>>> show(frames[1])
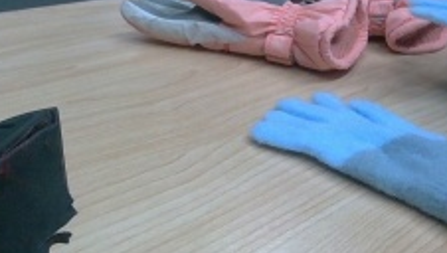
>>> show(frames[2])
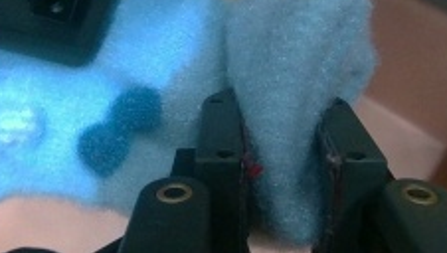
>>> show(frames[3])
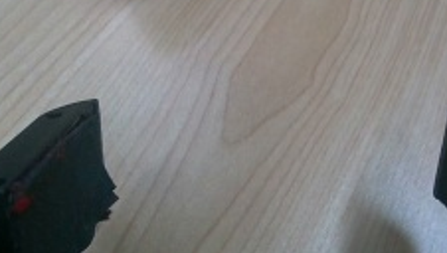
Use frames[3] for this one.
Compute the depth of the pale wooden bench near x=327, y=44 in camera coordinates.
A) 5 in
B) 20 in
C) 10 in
A)
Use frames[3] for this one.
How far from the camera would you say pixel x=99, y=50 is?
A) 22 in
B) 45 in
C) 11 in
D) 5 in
D)
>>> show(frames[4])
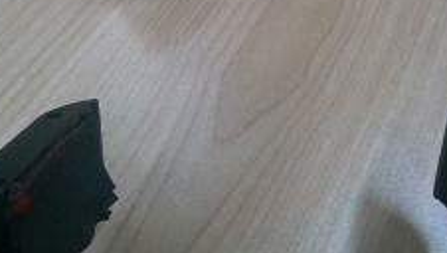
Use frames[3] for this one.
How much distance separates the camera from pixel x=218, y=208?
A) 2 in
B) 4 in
B)
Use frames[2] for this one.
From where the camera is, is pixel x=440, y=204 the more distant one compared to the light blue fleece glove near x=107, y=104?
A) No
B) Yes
A)
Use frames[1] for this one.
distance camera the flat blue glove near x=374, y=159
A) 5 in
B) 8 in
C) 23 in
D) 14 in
B)
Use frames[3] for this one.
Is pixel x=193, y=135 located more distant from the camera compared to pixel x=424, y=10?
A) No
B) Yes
A)
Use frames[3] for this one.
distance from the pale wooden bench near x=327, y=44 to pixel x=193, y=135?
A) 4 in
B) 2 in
B)
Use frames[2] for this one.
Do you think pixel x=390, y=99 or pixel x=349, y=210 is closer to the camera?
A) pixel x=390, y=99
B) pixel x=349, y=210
B)
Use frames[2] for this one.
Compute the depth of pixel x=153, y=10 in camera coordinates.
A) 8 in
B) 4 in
B)
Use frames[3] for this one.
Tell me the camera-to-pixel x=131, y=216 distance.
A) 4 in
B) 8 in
A)
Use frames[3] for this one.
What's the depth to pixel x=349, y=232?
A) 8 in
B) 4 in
B)
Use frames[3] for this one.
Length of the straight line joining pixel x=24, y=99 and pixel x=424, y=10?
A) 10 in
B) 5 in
B)
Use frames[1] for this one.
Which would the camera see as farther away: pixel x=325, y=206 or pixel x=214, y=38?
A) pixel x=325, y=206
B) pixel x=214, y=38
B)
